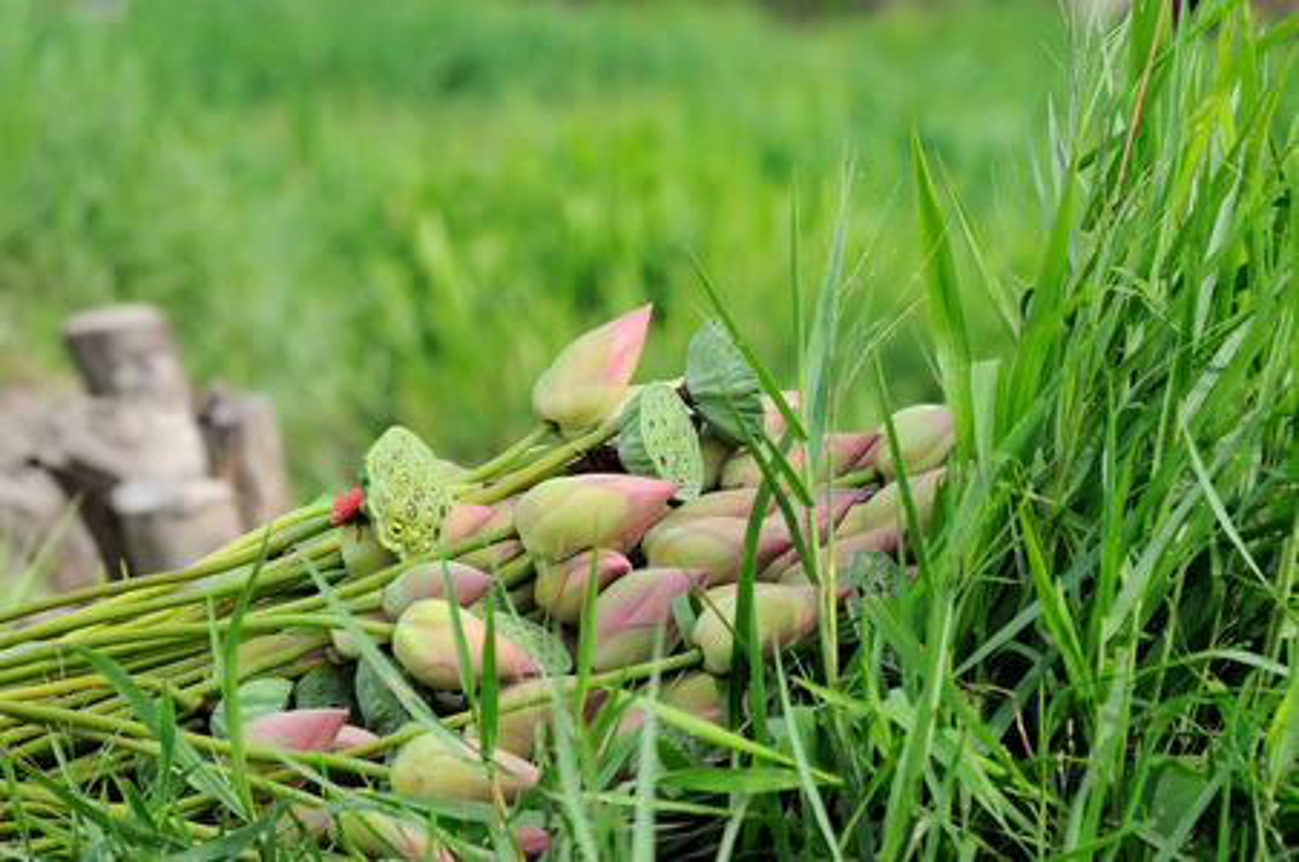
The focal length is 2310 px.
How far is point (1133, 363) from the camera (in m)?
1.335
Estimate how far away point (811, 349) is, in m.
1.329
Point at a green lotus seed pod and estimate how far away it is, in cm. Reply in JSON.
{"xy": [406, 495], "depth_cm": 142.8}
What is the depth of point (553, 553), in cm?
140.1
